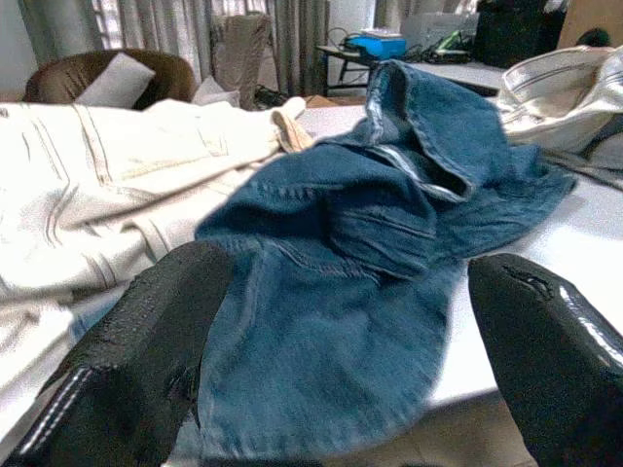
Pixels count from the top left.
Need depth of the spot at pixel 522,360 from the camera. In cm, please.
7.7 cm
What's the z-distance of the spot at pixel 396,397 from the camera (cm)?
19.8 cm
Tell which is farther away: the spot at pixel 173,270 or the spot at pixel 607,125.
the spot at pixel 607,125
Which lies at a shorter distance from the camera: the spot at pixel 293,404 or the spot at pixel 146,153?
the spot at pixel 293,404
